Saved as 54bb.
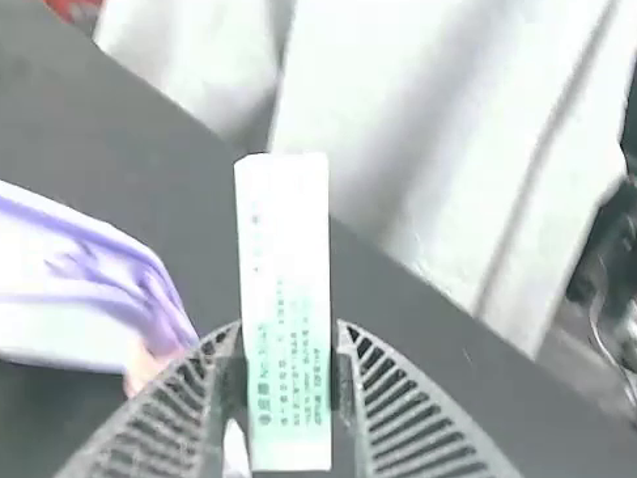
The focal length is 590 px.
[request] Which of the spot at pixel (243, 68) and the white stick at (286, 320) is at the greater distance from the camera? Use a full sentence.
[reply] Between the spot at pixel (243, 68) and the white stick at (286, 320), the more distant from the lens is the spot at pixel (243, 68).
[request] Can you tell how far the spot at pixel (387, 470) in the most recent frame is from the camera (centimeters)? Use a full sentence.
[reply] Relative to the camera, the spot at pixel (387, 470) in the most recent frame sits at a depth of 9.1 centimetres.
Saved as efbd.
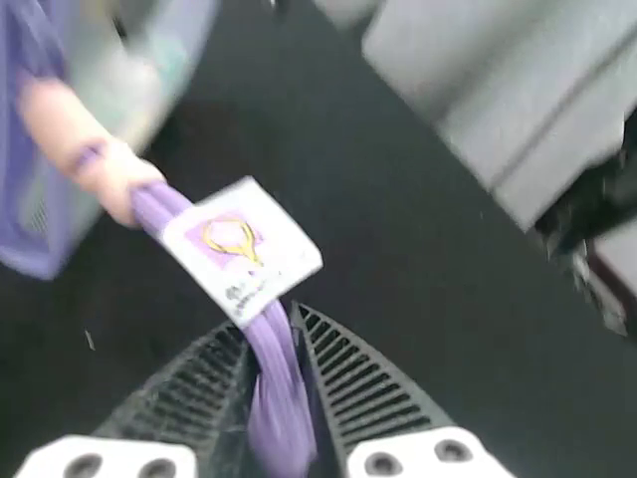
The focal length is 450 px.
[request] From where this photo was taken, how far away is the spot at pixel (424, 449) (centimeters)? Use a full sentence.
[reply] In this image, the depth of the spot at pixel (424, 449) is roughly 7.6 centimetres.
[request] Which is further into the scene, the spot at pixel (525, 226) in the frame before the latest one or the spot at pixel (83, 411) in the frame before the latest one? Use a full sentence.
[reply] For the spot at pixel (525, 226) in the frame before the latest one versus the spot at pixel (83, 411) in the frame before the latest one, the deeper object is the spot at pixel (525, 226) in the frame before the latest one.
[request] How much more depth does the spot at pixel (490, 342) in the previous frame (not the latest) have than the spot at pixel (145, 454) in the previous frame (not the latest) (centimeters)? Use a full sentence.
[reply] Subtracting the depth of the spot at pixel (145, 454) in the previous frame (not the latest) from that of the spot at pixel (490, 342) in the previous frame (not the latest) gives 35.6 centimetres.
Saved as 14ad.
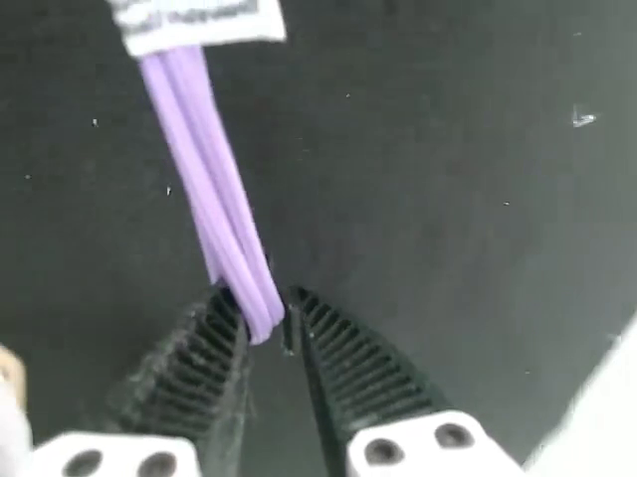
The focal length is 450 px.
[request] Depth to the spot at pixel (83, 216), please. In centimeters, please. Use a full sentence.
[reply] The camera's distance to the spot at pixel (83, 216) comes out to 14.4 centimetres.
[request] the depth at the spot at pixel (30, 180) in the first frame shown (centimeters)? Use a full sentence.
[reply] The distance from the camera to the spot at pixel (30, 180) in the first frame shown is 44.3 centimetres.
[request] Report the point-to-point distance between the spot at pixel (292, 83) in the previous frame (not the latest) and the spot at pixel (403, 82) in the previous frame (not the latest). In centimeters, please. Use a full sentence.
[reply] Measured in 3D, the distance from the spot at pixel (292, 83) in the previous frame (not the latest) to the spot at pixel (403, 82) in the previous frame (not the latest) is 34.9 centimetres.
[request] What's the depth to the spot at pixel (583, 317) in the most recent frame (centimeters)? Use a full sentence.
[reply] The camera depth at the spot at pixel (583, 317) in the most recent frame is 39.4 centimetres.
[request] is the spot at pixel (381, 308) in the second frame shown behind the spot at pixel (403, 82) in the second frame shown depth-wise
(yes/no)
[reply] no
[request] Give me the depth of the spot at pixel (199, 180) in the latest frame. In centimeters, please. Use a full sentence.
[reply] The camera depth at the spot at pixel (199, 180) in the latest frame is 10.8 centimetres.
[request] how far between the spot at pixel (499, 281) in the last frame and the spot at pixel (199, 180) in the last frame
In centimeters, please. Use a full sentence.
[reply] The straight-line distance between the spot at pixel (499, 281) in the last frame and the spot at pixel (199, 180) in the last frame is 24.7 centimetres.
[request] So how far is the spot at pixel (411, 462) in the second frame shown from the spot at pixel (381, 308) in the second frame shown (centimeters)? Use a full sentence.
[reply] distance from the spot at pixel (411, 462) in the second frame shown to the spot at pixel (381, 308) in the second frame shown is roughly 27.4 centimetres
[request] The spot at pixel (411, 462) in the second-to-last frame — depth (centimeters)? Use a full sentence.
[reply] Looking through the camera, the spot at pixel (411, 462) in the second-to-last frame is about 7.3 centimetres away.
